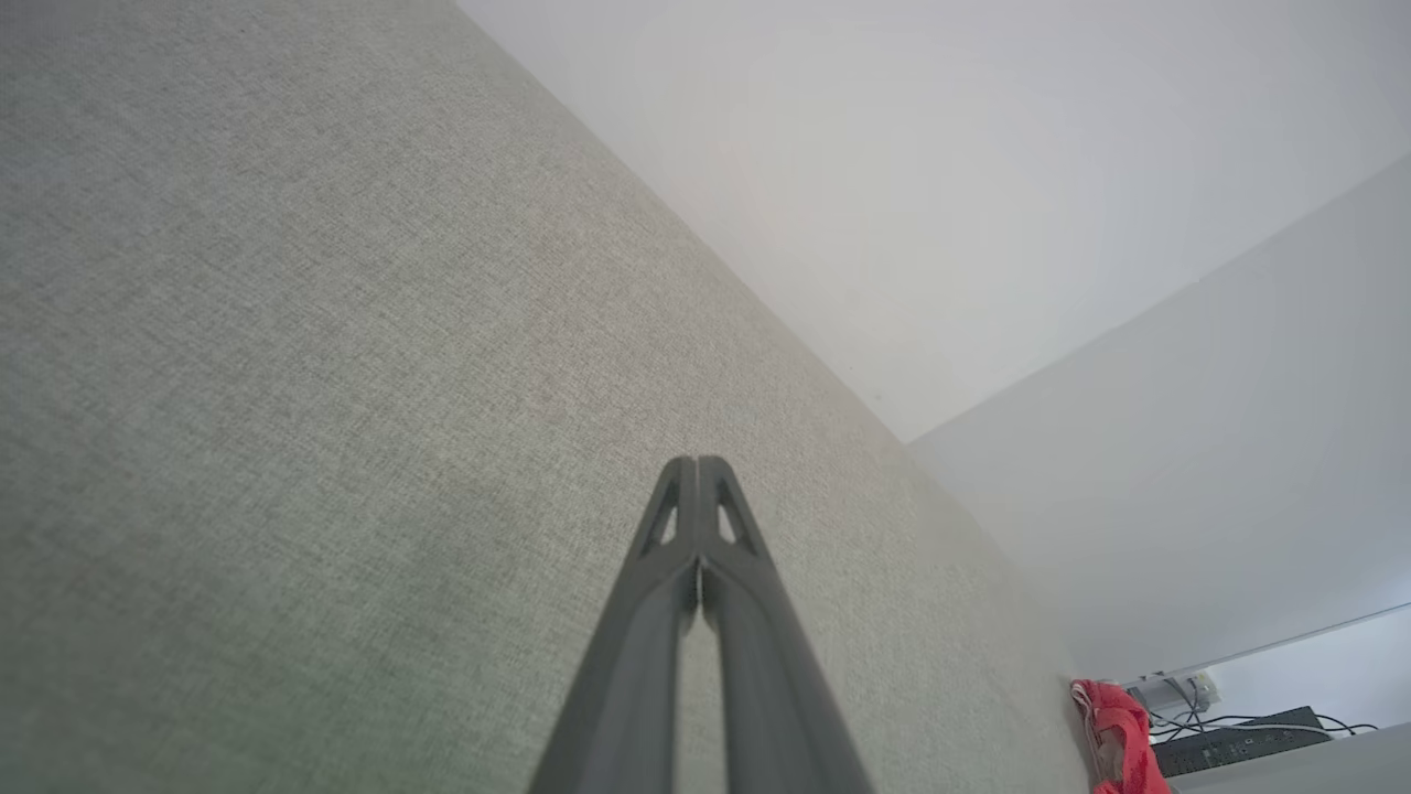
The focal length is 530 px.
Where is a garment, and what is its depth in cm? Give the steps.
Location: (1118, 733)
Edges: (1089, 744), (1149, 731)
Span in the image = √((1149 - 1089)² + (744 - 731)²) = 61 px
Actual span ≈ 4.7 cm
Depth = focal length × actual span / span in the image = 530 × 4.7 / 61 = 40.8 cm
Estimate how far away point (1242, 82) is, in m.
0.429
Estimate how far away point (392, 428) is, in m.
0.164
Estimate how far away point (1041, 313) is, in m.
0.618
